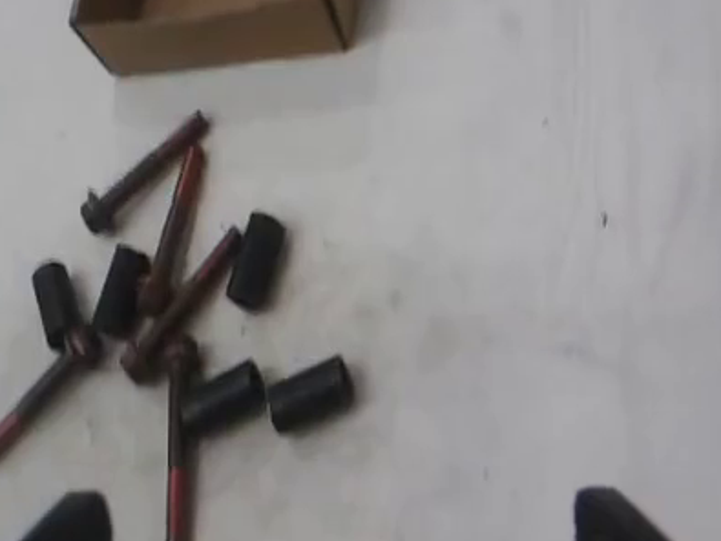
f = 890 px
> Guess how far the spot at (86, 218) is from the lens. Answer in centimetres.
37.2 cm
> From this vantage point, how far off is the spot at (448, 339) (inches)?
12.3 in
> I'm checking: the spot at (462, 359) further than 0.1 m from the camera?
yep
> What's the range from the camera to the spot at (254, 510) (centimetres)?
31.3 cm
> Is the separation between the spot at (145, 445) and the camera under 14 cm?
nope
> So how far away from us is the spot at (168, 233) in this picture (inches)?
14.2 in
